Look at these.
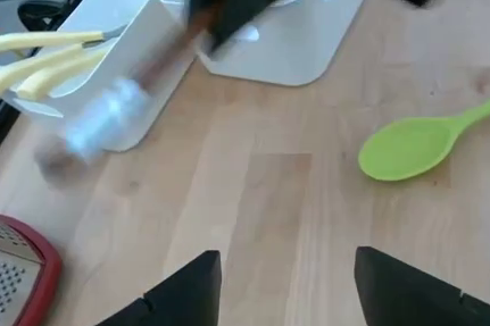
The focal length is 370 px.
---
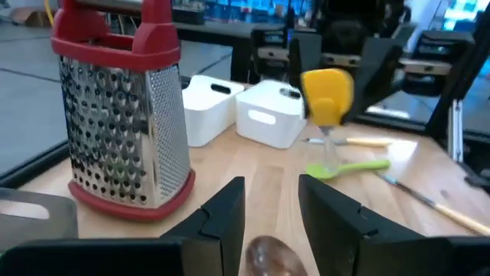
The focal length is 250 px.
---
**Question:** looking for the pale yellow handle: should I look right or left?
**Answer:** right

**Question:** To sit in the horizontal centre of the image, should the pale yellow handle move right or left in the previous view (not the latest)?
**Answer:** right

